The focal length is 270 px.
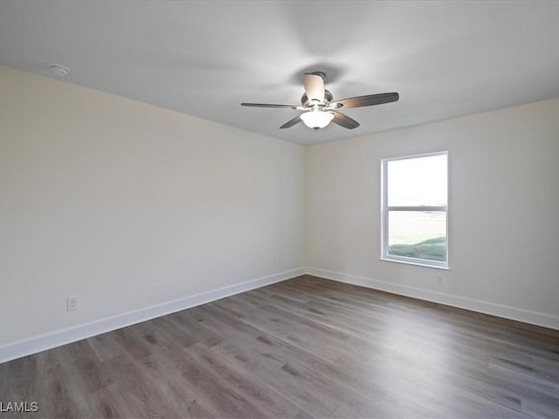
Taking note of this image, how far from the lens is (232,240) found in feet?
13.3

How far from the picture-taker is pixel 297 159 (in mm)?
5088

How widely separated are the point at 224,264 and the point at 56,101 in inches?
102

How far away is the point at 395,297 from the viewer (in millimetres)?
3854

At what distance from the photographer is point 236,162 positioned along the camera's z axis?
409 cm

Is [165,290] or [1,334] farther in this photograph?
[165,290]

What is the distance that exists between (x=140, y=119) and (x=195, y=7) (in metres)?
1.82

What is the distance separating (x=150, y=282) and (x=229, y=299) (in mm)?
1080

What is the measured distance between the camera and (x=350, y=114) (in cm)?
339

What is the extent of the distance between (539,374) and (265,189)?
369 cm

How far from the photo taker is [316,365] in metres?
2.24

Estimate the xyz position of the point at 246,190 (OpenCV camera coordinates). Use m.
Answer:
(-0.51, -0.29, 4.24)

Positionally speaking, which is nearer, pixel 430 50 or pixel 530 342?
pixel 430 50

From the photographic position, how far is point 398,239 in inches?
164

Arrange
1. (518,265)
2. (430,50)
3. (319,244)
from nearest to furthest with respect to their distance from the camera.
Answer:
(430,50)
(518,265)
(319,244)

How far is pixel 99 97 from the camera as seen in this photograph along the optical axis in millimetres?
2804

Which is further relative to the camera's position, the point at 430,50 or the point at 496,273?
the point at 496,273

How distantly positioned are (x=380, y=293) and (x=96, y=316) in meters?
3.56

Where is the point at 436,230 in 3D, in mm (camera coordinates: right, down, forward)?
(2183, 285, 3760)

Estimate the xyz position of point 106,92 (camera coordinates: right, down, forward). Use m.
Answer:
(-1.76, -1.19, 2.83)

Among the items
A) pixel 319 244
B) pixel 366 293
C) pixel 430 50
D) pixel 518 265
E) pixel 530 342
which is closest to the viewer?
pixel 430 50

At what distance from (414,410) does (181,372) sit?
168 cm

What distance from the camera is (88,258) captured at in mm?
2763
